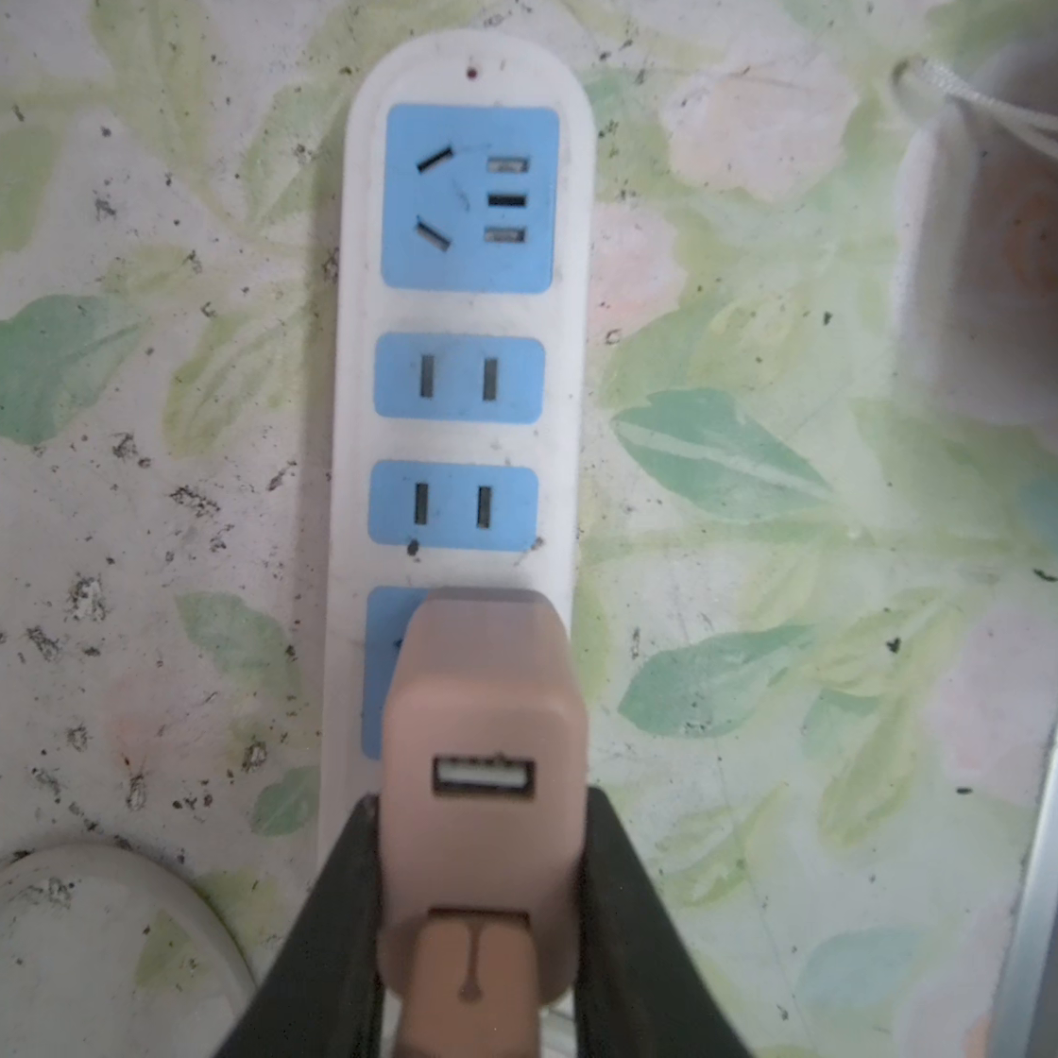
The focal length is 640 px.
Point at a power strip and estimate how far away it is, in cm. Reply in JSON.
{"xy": [469, 127], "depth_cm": 12.4}
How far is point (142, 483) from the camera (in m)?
0.160
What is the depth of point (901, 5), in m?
0.148
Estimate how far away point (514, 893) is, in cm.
7.8
